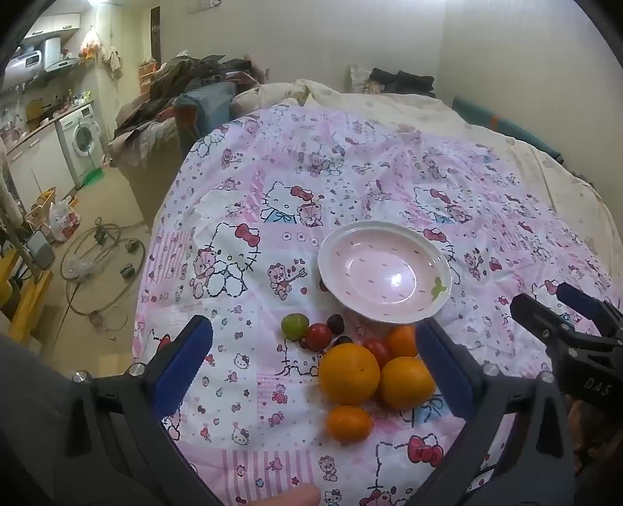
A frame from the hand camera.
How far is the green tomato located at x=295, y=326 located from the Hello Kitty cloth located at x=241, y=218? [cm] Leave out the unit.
20.4
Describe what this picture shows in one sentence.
A robot gripper with blue-padded fingers reaches over a bed or table covered in a pink Hello Kitty cloth, with a pink plate and a group of small fruits on it, in a room with a washing machine in the background.
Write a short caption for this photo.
Gripper above fruit and a pink plate
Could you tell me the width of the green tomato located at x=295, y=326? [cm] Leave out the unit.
3.0
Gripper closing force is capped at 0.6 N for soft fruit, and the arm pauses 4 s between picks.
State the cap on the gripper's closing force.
0.6 N
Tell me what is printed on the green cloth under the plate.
The cloth is pink and white, with Hello Kitty prints.
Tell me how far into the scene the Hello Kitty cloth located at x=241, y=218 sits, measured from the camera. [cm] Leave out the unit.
37.2
